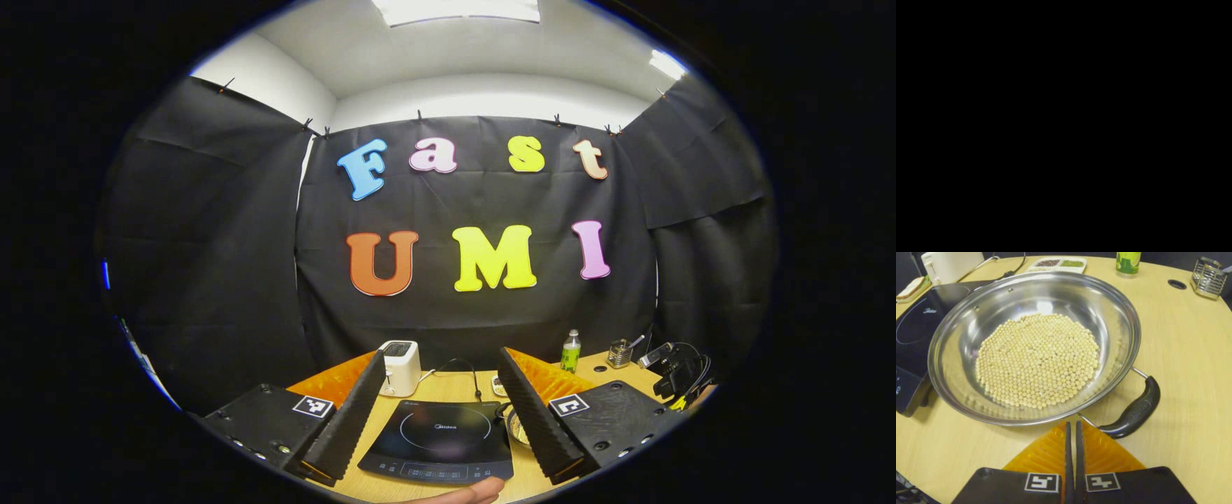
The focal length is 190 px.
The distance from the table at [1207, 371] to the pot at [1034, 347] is 10.7 inches.
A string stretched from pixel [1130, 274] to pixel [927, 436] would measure 22.8 inches.
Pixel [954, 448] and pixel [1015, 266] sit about 24.2 inches from each other.
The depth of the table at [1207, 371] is 8.9 inches.
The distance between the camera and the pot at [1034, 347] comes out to 10.2 inches.
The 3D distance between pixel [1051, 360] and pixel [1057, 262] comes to 16.8 inches.
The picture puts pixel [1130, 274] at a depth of 15.1 inches.
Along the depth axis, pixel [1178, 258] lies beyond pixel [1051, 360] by 9.1 inches.
